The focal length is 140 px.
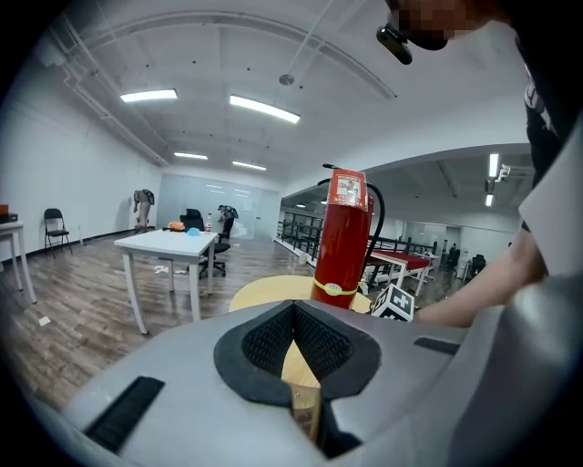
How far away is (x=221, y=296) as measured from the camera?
1.533 metres

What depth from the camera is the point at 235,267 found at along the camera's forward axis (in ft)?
8.348

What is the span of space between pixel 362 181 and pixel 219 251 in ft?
7.251

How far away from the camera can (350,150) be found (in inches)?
100.89

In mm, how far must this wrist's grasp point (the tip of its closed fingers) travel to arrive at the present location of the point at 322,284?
263

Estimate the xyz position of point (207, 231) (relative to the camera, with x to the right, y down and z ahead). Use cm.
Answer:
(-89.5, -2.3, 131.5)

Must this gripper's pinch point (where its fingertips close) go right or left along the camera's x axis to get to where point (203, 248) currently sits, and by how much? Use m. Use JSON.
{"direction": "left", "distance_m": 0.621}

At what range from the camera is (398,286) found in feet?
5.429

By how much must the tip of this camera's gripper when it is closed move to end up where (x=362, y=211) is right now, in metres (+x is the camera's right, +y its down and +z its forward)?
(0.157, -0.106, 0.193)

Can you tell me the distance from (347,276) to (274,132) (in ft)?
15.612

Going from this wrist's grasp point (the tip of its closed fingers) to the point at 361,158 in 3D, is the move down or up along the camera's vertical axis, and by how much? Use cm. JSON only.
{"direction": "up", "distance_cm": 148.8}

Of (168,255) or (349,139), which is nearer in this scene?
(168,255)

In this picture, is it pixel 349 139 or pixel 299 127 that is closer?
pixel 349 139

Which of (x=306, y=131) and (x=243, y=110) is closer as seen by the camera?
(x=243, y=110)

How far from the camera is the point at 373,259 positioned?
2.288 metres

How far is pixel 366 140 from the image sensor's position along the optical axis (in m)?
2.148

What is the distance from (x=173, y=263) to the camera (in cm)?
204.8

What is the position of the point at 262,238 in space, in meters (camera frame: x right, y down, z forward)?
(-1.329, 0.230, 6.098)

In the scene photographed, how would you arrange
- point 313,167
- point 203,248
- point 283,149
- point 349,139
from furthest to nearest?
point 283,149 → point 313,167 → point 349,139 → point 203,248

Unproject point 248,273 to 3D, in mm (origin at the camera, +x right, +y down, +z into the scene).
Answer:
(-812, 733, 2416)

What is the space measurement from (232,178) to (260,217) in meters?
2.130

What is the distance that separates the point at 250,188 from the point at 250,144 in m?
1.826

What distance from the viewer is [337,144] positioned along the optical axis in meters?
2.945

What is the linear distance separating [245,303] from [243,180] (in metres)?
6.107

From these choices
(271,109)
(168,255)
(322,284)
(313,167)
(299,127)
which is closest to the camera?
(322,284)

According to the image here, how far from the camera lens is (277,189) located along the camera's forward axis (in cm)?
611.1

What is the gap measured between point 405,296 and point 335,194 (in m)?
0.279
